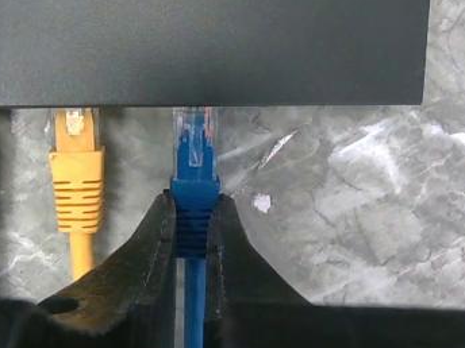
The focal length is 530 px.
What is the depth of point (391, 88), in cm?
13.0
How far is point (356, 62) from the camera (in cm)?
12.8
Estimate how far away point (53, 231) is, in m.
0.152
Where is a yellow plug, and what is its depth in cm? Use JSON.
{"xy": [76, 162], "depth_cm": 13.3}
